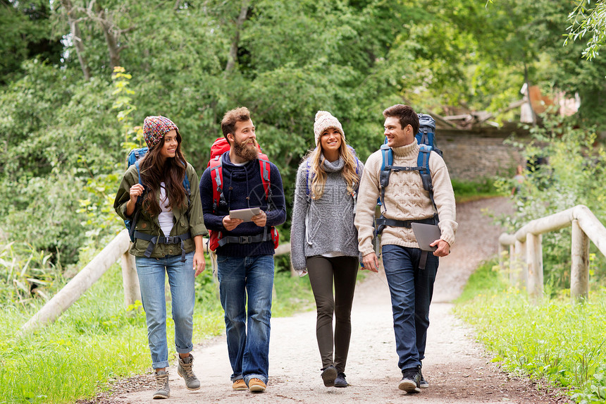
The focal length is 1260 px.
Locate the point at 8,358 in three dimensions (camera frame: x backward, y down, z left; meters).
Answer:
(-9.66, 1.20, 2.26)

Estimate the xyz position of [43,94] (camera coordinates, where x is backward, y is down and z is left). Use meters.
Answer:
(-26.25, -2.23, 5.42)

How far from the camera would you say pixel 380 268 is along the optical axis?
118 ft

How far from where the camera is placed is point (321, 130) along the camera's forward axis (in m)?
8.73

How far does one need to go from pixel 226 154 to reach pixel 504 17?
1327 inches

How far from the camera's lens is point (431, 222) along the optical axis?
8453 mm

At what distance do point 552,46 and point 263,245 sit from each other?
2698 cm

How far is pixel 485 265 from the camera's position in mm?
31219

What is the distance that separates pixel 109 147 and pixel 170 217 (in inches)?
583

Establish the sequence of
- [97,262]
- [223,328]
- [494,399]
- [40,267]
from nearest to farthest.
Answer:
[494,399]
[97,262]
[223,328]
[40,267]

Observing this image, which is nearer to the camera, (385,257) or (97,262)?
(385,257)

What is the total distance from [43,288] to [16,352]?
5364 millimetres

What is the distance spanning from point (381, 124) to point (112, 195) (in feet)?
47.5

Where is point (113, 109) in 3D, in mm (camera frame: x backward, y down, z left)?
(-22844, -1676, 3434)

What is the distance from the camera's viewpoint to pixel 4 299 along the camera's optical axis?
48.9ft

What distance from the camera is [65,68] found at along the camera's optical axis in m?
28.0

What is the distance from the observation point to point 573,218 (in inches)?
490

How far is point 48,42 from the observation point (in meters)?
31.9

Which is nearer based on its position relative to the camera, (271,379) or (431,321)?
(271,379)

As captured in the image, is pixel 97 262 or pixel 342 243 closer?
pixel 342 243

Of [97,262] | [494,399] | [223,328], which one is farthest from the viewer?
[223,328]

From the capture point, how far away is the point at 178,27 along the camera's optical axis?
883 inches

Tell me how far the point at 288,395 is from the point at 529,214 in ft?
48.4
